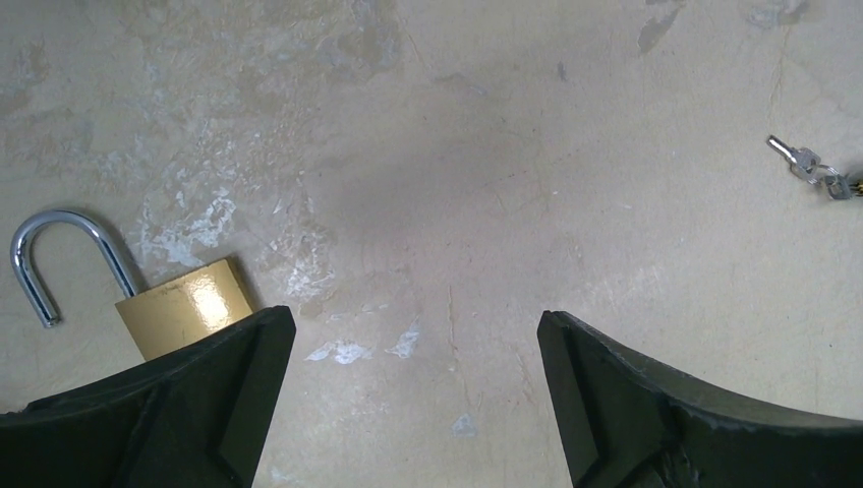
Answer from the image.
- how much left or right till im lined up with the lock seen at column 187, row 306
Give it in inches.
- left 5.2 inches
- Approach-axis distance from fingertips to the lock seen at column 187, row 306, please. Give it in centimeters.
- ~5.6 centimeters
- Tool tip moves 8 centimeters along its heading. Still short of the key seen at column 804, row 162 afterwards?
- yes
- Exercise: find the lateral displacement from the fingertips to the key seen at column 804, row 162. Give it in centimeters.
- right 25.7 centimeters
